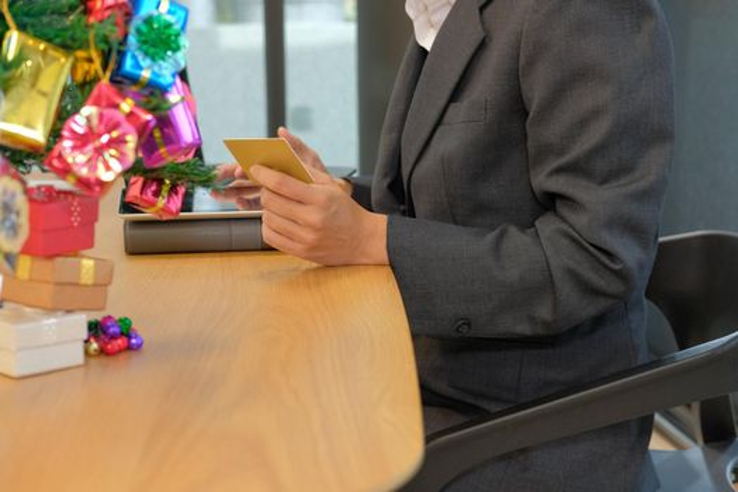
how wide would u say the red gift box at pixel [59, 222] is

About 0.2 feet

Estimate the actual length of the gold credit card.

About 0.3 feet

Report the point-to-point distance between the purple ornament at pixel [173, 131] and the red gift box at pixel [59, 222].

About 0.4 feet

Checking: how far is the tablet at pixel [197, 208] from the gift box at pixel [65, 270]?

About 1.7 feet

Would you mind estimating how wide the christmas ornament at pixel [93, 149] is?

About 0.2 feet

